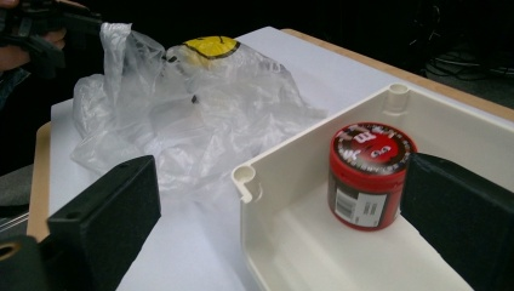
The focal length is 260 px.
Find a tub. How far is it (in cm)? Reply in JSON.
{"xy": [369, 176], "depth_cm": 18.9}
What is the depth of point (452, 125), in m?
0.23
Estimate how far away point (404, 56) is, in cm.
149.5
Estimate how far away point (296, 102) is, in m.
0.32
